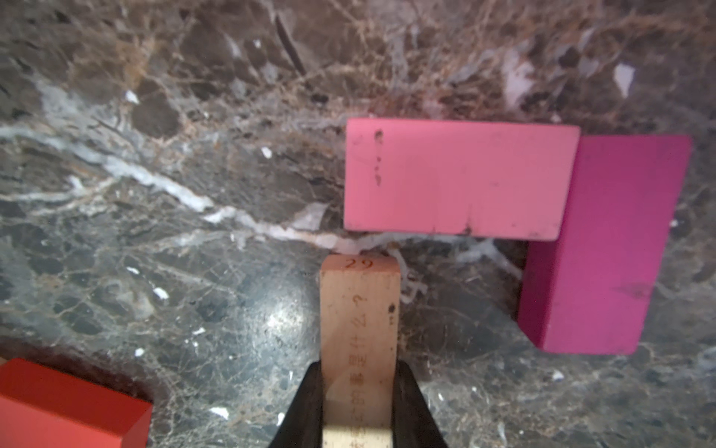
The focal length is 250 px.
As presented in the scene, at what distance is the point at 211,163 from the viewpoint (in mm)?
85

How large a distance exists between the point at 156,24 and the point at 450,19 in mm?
88

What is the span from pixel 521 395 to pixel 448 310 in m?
0.05

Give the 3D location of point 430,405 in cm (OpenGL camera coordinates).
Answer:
(3.1, -6.7, -10.2)

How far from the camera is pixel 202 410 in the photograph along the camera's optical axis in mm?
109

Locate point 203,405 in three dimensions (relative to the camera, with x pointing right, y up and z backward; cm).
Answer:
(-6.6, -7.1, -10.8)

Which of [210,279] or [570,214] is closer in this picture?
[570,214]

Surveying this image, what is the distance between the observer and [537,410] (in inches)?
3.96

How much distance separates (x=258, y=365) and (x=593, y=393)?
0.13 m

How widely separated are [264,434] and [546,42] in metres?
0.17

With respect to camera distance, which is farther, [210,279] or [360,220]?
[210,279]

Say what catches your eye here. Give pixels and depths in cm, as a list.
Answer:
- magenta block (612,247): 7.0 cm
- tan block (360,310): 7.8 cm
- pink block (456,179): 6.8 cm

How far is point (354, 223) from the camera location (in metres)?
0.07

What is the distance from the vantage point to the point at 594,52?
0.07m

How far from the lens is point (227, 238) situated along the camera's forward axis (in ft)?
0.30

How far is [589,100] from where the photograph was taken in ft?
0.25

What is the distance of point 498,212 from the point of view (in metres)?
0.07
